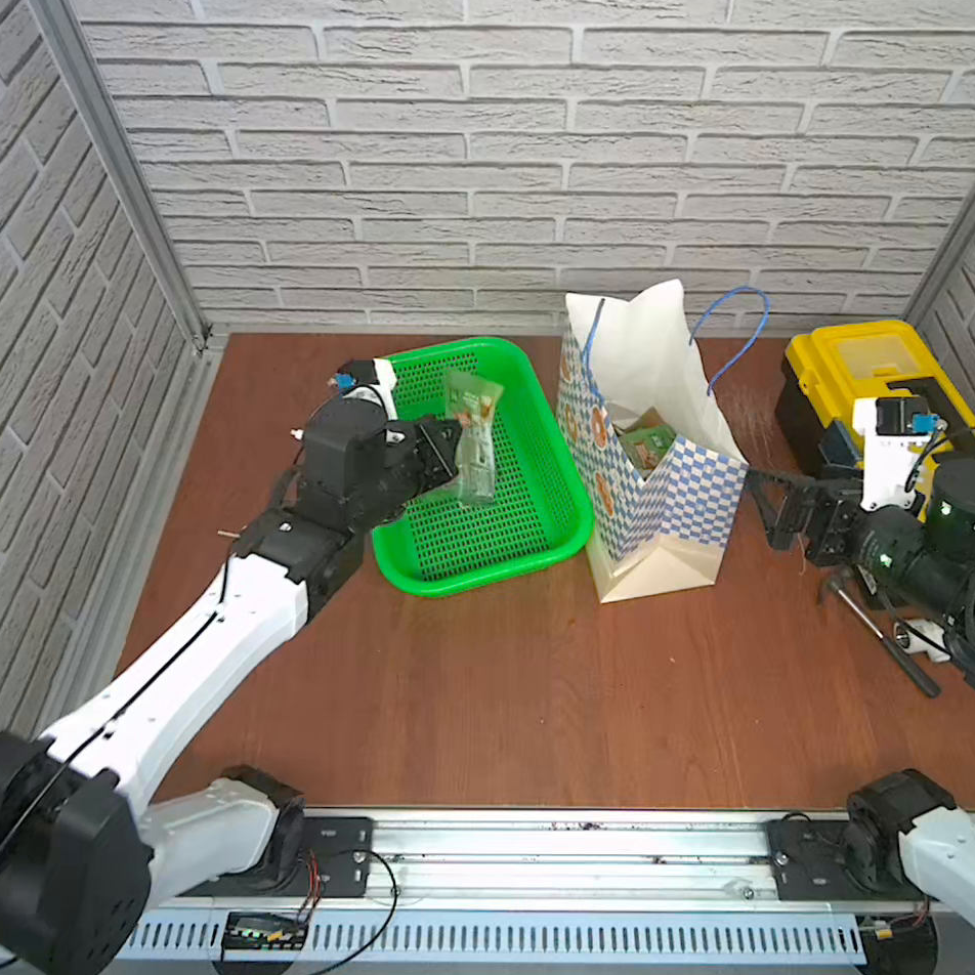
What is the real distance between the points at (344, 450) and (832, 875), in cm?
65.2
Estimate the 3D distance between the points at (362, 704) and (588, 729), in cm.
26.2
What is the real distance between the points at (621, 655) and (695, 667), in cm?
9.3
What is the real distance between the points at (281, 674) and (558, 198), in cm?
73.3
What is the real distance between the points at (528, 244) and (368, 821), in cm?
79.5
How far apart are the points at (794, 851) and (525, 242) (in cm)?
84.3
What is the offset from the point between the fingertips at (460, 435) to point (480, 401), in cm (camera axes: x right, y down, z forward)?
1.9, -3.7, 7.8
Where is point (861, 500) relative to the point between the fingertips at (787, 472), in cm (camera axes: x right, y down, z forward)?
2.1, 1.2, -10.4
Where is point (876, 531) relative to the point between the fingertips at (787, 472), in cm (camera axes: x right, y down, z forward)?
2.9, 3.5, -11.2
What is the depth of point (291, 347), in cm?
120.3
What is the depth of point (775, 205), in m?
1.079
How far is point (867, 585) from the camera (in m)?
0.916
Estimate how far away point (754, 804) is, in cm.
79.4
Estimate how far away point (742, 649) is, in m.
0.910
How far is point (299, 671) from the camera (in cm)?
87.7
